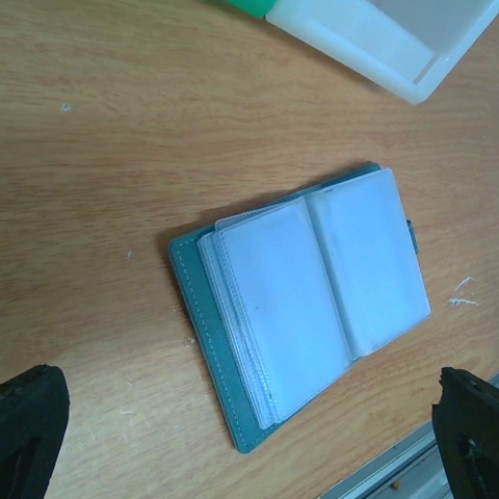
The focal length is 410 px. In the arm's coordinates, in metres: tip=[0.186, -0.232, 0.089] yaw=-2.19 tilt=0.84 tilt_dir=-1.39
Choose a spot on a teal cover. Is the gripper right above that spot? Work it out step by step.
Teal cover: at (246, 434)
Going straight down, the gripper lands at: (123, 349)
Gap right in the image ≈ 0.056 m
Gap up in the image ≈ -0.041 m
Image right, in the arm's axes = (cos(yaw), sin(yaw)) = (cos(-2.19), sin(-2.19)) = (-0.580, -0.814)
Image up, in the arm's axes = (-sin(yaw), cos(yaw)) = (0.814, -0.580)
Move = gap right × image right + gap up × image up = 0.056 × (-0.580, -0.814) + (-0.041) × (0.814, -0.580) = (-0.066, -0.022) m
New position = tip + move = (0.186, -0.232) + (-0.066, -0.022) = (0.120, -0.254) m
Distance to move = √((-0.066)² + (-0.022)²) = 0.070 m
Lined up (within 0.02 m)? 0.070 ≥ 0.02, so no
